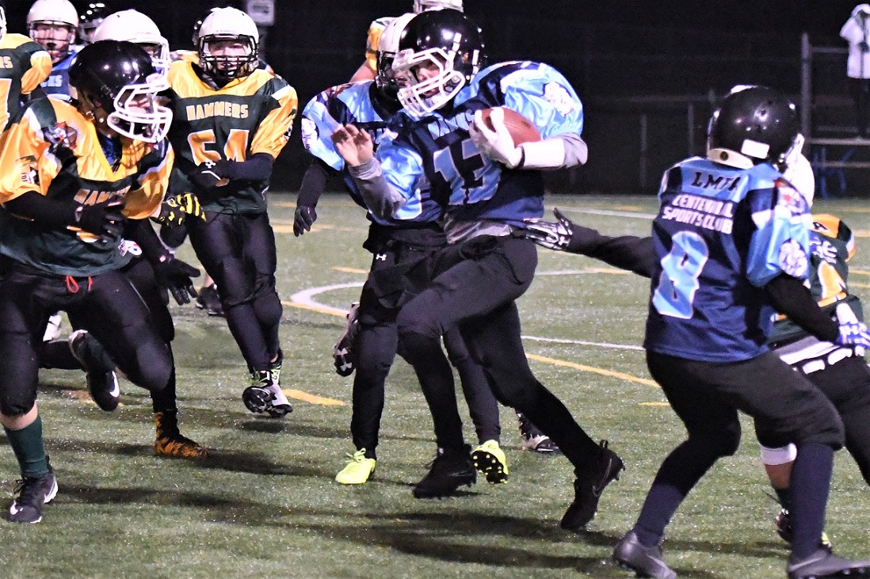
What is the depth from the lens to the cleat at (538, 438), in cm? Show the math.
Edges: (516, 413), (558, 451)
Actual size parallel to the image plane: about 20.9 cm
Apparent size = sqrt((558 - 516)^2 + (451 - 413)^2) = 57 px
Focal length: about 3110 px
Depth = focal length * actual size / apparent size = 3110 * 20.9 / 57 = 1140.3 cm
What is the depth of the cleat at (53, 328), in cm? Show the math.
Edges: (59, 312), (51, 340)
Actual size parallel to the image plane: about 14.6 cm
Apparent size = sqrt((59 - 51)^2 + (340 - 312)^2) = 29 px
Depth = focal length * actual size / apparent size = 3110 * 14.6 / 29 = 1565.7 cm
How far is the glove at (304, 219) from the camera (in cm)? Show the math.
Edges: (299, 205), (299, 236)
Actual size parallel to the image plane: about 10.5 cm
Apparent size = 236 - 205 = 31 px
Depth = focal length * actual size / apparent size = 3110 * 10.5 / 31 = 1053.4 cm
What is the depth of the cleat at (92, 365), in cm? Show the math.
Edges: (79, 330), (113, 410)
Actual size parallel to the image plane: about 29.3 cm
Apparent size = sqrt((113 - 79)^2 + (410 - 330)^2) = 87 px
Depth = focal length * actual size / apparent size = 3110 * 29.3 / 87 = 1047.4 cm
